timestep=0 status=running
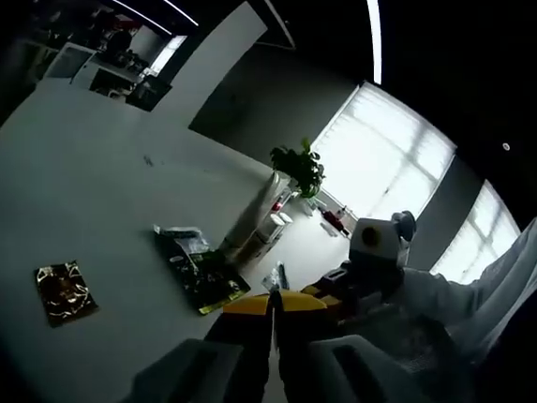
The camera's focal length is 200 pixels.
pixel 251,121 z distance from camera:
307 cm
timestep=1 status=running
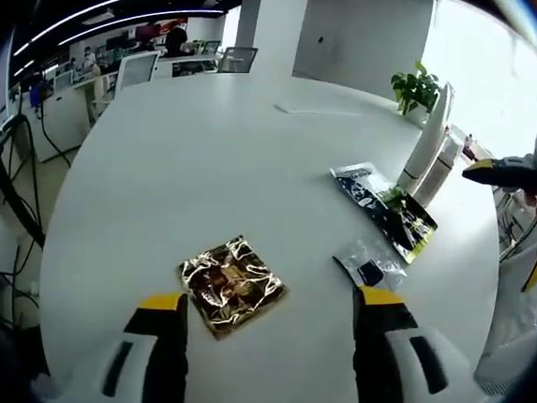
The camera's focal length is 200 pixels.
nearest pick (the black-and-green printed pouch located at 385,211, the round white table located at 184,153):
the black-and-green printed pouch
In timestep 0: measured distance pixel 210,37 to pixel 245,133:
170 cm
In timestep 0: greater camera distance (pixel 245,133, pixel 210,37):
pixel 245,133
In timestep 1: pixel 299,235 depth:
18 cm
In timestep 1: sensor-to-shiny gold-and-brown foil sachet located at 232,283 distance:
13 cm
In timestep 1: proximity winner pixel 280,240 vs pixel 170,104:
pixel 280,240
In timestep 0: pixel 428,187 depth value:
201 cm
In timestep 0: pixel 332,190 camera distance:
260 cm
